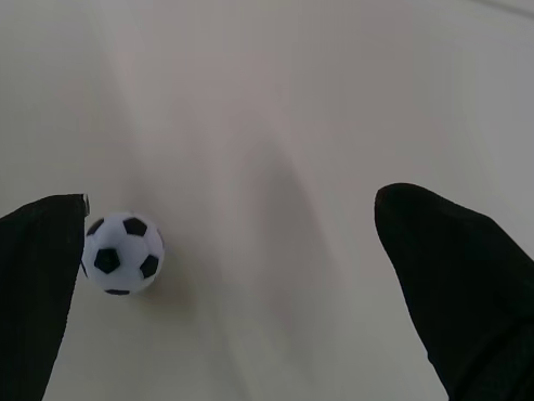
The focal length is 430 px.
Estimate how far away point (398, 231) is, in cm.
9.1
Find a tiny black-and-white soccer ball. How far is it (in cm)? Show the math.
Position in the image: (121, 253)
Edges: (119, 295), (128, 212)
Apparent size = sqrt((128 - 119)^2 + (295 - 212)^2) = 83 px
Actual size: about 2.7 cm
Depth = focal length * actual size / apparent size = 430 * 2.7 / 83 = 14.0 cm
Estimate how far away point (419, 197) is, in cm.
8.5
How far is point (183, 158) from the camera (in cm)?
16.7
